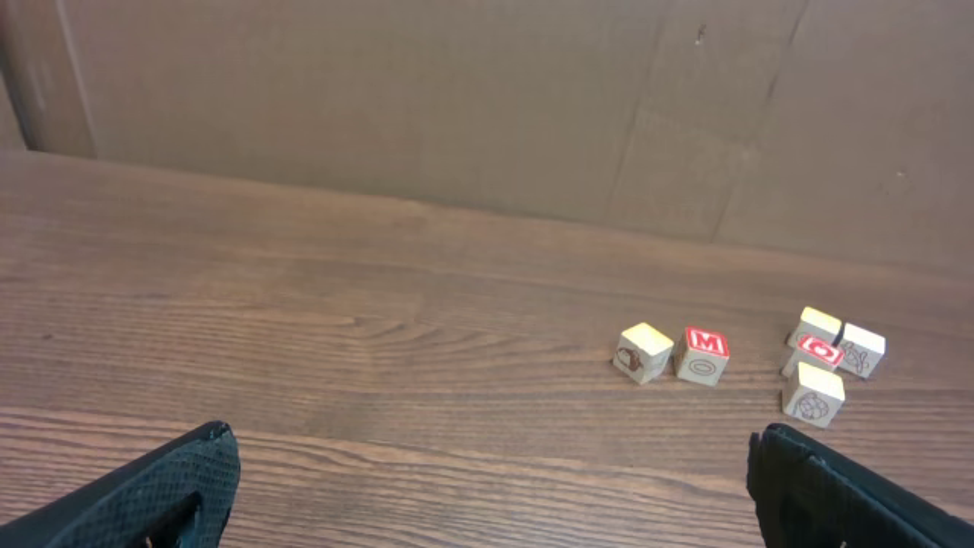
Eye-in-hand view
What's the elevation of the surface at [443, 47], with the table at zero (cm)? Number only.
17.5
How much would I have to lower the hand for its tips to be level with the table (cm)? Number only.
16.7
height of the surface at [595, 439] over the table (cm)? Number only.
0.0
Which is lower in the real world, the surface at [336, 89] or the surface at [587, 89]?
surface at [336, 89]
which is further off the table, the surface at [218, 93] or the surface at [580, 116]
surface at [580, 116]
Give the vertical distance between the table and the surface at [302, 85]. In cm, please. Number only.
11.2
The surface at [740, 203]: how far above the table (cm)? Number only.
5.0
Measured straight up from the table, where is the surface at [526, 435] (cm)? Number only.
0.0
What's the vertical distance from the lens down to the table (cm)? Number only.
24.4
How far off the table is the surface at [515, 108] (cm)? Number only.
12.3
